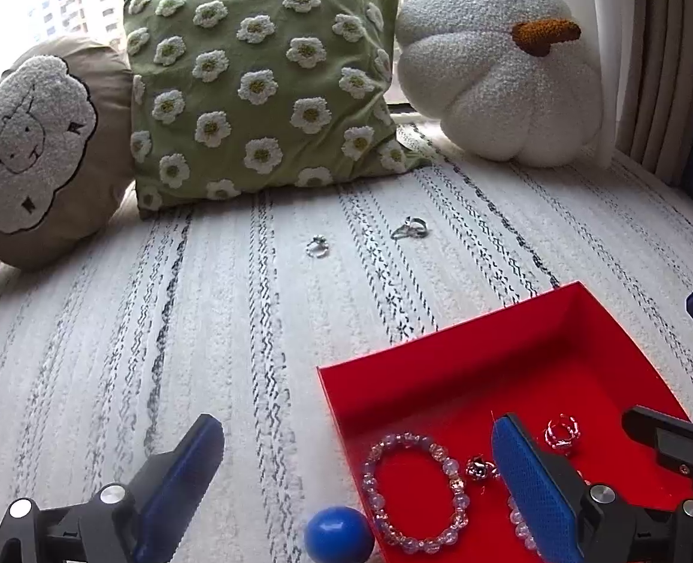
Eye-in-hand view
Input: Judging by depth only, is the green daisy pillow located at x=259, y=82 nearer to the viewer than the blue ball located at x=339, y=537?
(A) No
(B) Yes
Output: (A) No
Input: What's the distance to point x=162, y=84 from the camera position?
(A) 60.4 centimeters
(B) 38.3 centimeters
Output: (B) 38.3 centimeters
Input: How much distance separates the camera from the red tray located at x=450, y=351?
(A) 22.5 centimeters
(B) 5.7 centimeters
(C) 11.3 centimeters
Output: (A) 22.5 centimeters
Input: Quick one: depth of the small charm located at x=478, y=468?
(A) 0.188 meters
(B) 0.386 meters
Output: (A) 0.188 meters
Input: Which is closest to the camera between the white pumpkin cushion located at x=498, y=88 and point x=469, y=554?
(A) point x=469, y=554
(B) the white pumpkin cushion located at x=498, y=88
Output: (A) point x=469, y=554
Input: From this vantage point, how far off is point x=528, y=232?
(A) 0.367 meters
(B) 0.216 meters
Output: (A) 0.367 meters
